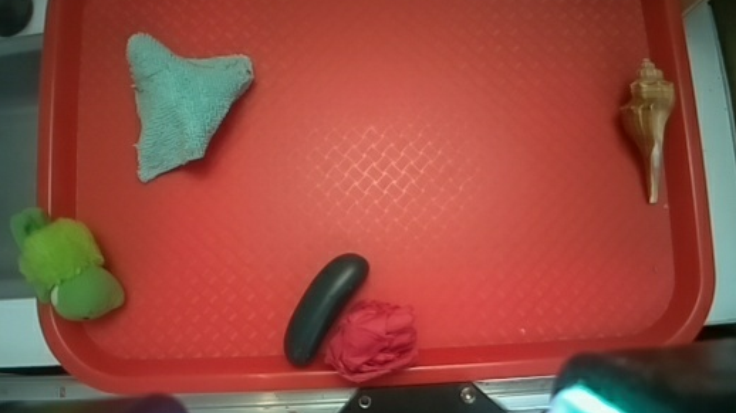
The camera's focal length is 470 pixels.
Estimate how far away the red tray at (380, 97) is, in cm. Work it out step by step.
Actual span ~ 42.2 cm
Edge pixels: (38, 156), (697, 138)
Span in pixels = sqrt((697 - 38)**2 + (156 - 138)**2) = 659 px
Distance = focal length * actual span / span in pixels = 470 * 42.2 / 659 = 30.1 cm
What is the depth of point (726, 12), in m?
0.305
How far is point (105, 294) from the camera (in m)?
0.278
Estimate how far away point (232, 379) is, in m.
0.281
